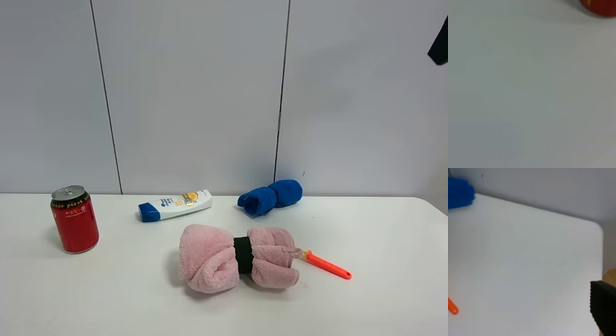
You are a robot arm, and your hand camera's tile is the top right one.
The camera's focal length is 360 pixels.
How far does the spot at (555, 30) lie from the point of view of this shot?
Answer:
~18.8 in
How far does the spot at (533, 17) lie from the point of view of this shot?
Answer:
~19.2 in
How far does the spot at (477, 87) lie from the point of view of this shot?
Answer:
~16.4 in
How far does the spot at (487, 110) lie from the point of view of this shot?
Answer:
~15.7 in
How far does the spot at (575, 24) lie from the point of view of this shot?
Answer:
~19.1 in
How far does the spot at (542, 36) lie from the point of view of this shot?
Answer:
~18.5 in
